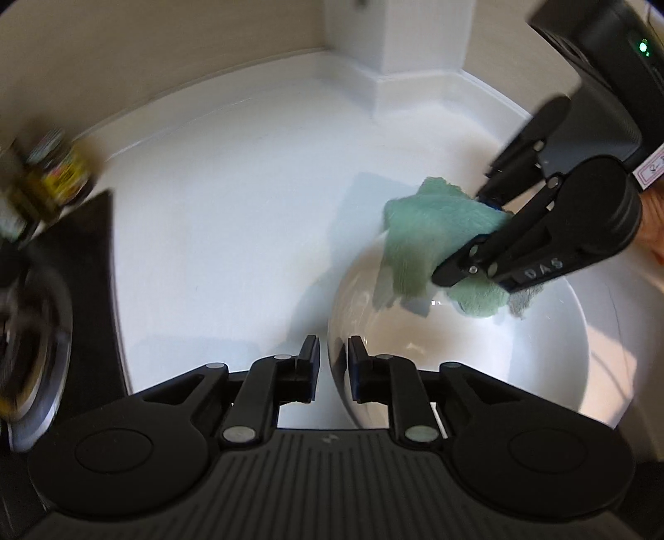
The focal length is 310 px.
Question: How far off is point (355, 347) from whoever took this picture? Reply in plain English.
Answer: 12.3 cm or so.

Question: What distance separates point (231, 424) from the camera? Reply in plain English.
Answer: The depth is 6.2 cm.

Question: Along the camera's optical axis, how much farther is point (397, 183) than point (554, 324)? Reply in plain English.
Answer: Roughly 14.1 cm.

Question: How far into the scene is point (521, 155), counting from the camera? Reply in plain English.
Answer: Estimated at 17.4 cm.

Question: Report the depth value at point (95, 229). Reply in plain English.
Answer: I'd estimate 28.0 cm.

